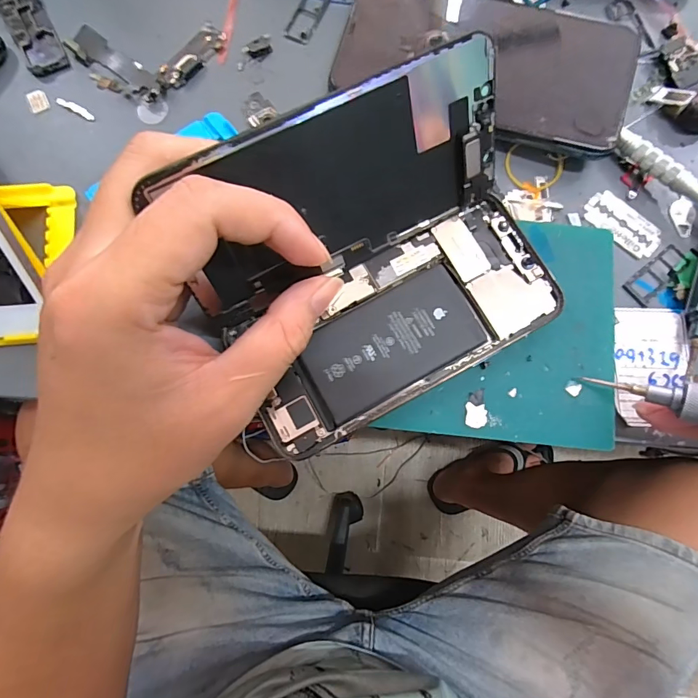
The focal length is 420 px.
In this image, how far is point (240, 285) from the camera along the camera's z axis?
0.178 metres

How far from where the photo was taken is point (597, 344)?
194 mm

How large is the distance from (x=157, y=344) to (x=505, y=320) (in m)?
0.145

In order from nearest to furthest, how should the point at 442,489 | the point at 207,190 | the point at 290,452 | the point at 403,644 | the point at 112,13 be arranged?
the point at 207,190 < the point at 290,452 < the point at 112,13 < the point at 403,644 < the point at 442,489

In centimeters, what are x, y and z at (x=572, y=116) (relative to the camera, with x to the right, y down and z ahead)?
(11.6, -12.1, 21.6)

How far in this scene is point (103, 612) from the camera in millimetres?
208

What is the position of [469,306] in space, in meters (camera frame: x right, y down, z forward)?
(0.055, -0.019, 0.190)

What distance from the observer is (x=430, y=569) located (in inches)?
34.11

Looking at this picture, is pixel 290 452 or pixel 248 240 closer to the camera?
pixel 248 240

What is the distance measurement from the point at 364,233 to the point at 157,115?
0.475 ft

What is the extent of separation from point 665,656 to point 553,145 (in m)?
0.436

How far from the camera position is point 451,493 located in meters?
0.805

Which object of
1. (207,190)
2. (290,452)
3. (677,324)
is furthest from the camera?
(677,324)

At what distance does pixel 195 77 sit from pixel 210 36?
27mm

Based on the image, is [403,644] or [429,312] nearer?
[429,312]

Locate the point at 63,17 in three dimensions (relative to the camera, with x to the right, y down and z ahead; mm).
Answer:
(-162, -189, 237)

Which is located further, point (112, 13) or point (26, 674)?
point (112, 13)

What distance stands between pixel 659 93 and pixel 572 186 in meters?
0.077

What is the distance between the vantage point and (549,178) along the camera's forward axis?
22.8 centimetres

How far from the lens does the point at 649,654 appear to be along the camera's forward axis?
361 mm

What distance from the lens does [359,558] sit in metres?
0.866

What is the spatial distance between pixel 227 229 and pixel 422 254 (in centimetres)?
9.6

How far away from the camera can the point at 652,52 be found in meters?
0.240
